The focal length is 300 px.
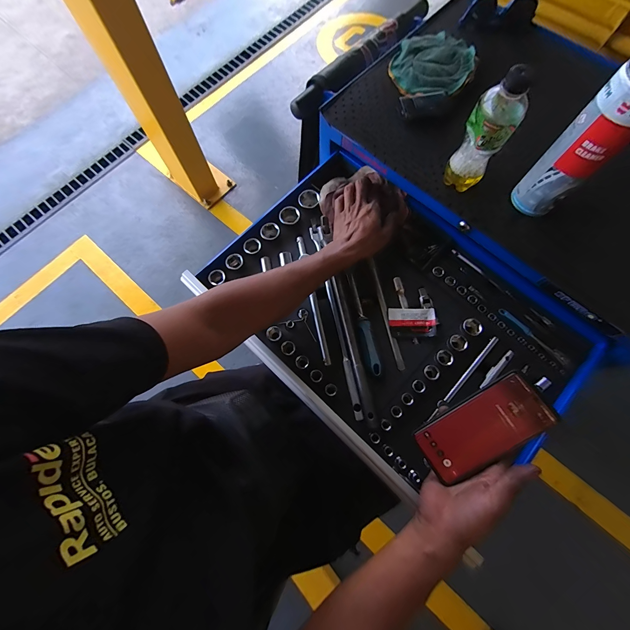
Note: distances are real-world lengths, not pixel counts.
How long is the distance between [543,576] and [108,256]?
98.20 inches

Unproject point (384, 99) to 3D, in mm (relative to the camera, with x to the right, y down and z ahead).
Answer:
(128, -400, 551)

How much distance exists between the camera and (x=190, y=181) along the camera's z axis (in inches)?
65.80

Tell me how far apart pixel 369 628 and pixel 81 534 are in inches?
13.02

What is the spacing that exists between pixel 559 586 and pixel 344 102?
1.811 meters

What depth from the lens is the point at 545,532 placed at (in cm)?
129.2

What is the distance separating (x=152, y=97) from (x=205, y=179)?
412mm

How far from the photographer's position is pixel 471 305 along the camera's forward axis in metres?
0.518

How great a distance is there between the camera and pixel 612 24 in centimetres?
65.9

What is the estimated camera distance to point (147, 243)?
1559 millimetres

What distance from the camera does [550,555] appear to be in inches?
48.82

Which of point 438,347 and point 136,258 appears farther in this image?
point 136,258

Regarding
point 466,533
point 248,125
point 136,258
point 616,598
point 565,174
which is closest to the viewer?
point 466,533

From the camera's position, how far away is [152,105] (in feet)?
4.815

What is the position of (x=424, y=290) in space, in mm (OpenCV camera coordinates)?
(197, -44, 536)

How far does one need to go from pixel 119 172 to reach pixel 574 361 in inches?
84.86

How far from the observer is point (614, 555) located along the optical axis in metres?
1.073

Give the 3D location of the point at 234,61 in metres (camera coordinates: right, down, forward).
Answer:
(-0.565, -1.768, 2.077)

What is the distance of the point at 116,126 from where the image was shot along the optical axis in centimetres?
185.2

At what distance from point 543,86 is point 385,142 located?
42.5 centimetres

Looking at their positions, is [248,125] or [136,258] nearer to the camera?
[136,258]

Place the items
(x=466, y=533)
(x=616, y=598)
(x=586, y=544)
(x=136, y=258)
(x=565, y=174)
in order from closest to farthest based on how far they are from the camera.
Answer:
1. (x=466, y=533)
2. (x=565, y=174)
3. (x=616, y=598)
4. (x=586, y=544)
5. (x=136, y=258)

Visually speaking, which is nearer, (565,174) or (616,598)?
(565,174)
